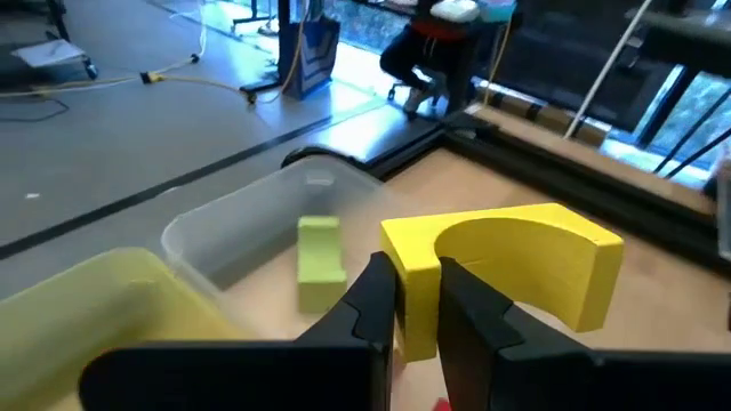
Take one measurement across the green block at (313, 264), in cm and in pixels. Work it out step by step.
Physical span ≈ 2.7 cm
Opposite edges: (298, 264), (340, 264)
Span in the image = 340 - 298 = 42 px
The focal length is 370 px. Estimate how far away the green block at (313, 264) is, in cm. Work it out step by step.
Depth = focal length × physical span / span in the image = 370 × 2.7 / 42 = 23.8 cm
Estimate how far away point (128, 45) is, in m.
3.03
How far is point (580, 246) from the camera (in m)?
0.10
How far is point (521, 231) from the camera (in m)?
0.12
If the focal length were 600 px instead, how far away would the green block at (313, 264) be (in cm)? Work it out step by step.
Depth = focal length × physical span / span in the image = 600 × 2.7 / 42 = 38.6 cm
